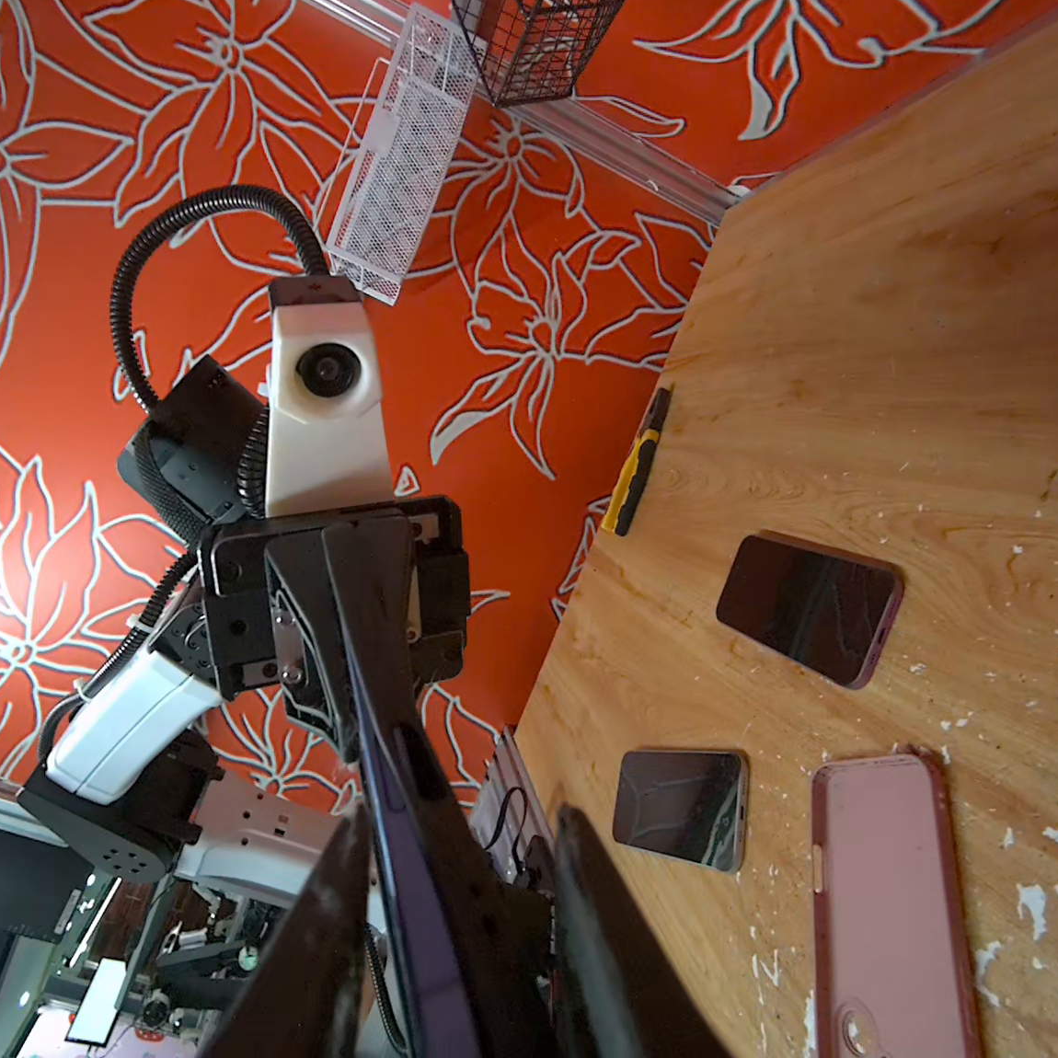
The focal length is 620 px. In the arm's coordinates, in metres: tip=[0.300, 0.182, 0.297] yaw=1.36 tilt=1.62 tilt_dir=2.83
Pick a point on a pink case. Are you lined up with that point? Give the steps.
Pink case: at (889, 929)
Spot straight below the gripper: (455, 841)
Gap right in the image: about -0.104 m, ignoring height (the point only appears right of the landing spot because of the viewpoint)
Gap up in the image: about 0.138 m, ignoring height (the point only appears below the landing spot because of the viewpoint)
Image right, in the arm's axes = (cos(yaw), sin(yaw)) = (cos(1.36), sin(1.36)) = (0.209, 0.978)
Image up, in the arm's axes = (-sin(yaw), cos(yaw)) = (-0.978, 0.209)
Move = gap right * image right + gap up * image up = -0.104 * (0.209, 0.978) + 0.138 * (-0.978, 0.209) = (-0.157, -0.073) m
New position = tip + move = (0.300, 0.182) + (-0.157, -0.073) = (0.143, 0.109) m
Distance to move = sqrt((-0.157)^2 + (-0.073)^2) = 0.173 m
Lined up (within 0.02 m)? 0.173 >= 0.02, so no
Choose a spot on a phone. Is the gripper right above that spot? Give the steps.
Phone: at (809, 600)
Spot straight below the gripper: (455, 841)
Gap right in the image: about -0.019 m, ignoring height (the point only appears right of the landing spot because of the viewpoint)
Gap up in the image: about 0.293 m
Image right, in the arm's axes = (cos(yaw), sin(yaw)) = (cos(1.36), sin(1.36)) = (0.209, 0.978)
Image up, in the arm's axes = (-sin(yaw), cos(yaw)) = (-0.978, 0.209)
Move = gap right * image right + gap up * image up = -0.019 * (0.209, 0.978) + 0.293 * (-0.978, 0.209) = (-0.291, 0.043) m
New position = tip + move = (0.300, 0.182) + (-0.291, 0.043) = (0.009, 0.225) m
Distance to move = sqrt((-0.291)^2 + 0.043^2) = 0.294 m
Lined up (within 0.02 m)? 0.294 >= 0.02, so no
